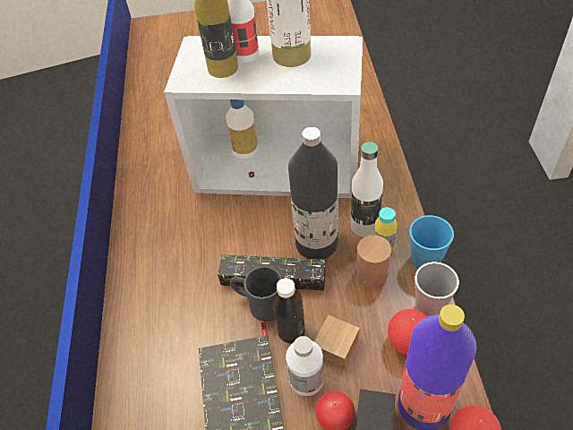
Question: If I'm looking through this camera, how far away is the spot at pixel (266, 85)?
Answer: roughly 1085 millimeters

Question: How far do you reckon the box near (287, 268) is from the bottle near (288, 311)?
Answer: roughly 158 millimeters

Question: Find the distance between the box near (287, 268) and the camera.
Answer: roughly 1126 millimeters

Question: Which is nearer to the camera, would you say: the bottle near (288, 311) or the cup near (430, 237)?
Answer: the bottle

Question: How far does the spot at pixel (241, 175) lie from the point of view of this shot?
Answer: roughly 1322 millimeters

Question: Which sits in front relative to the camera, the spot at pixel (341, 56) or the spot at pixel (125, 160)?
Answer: the spot at pixel (341, 56)

